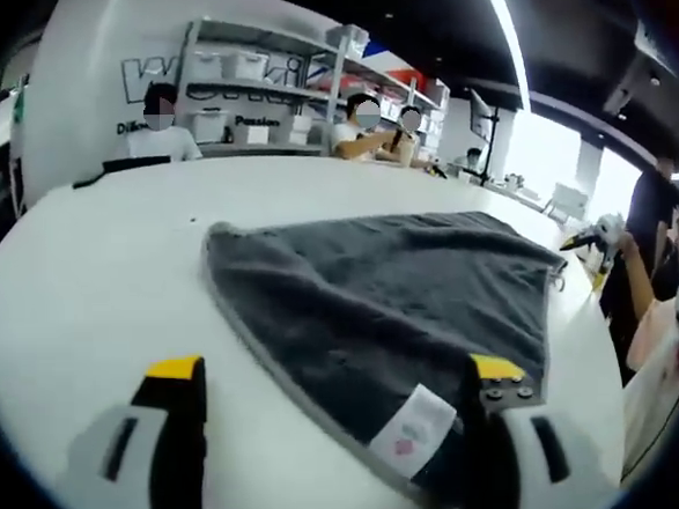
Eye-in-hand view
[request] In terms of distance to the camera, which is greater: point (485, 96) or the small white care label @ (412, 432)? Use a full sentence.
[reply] When point (485, 96) and the small white care label @ (412, 432) are compared by camera distance, the farther is point (485, 96).
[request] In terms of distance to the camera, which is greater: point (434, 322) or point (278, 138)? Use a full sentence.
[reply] When point (434, 322) and point (278, 138) are compared by camera distance, the farther is point (278, 138).
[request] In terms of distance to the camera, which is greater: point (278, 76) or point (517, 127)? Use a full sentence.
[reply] When point (278, 76) and point (517, 127) are compared by camera distance, the farther is point (517, 127).
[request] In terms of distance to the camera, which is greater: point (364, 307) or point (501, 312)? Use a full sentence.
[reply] When point (364, 307) and point (501, 312) are compared by camera distance, the farther is point (501, 312).
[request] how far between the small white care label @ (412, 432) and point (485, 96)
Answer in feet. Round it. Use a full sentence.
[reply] The small white care label @ (412, 432) and point (485, 96) sit about 21 feet from each other.
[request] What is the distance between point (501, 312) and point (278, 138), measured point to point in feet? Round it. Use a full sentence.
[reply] Measured point to point, point (501, 312) and point (278, 138) are 9 feet apart.
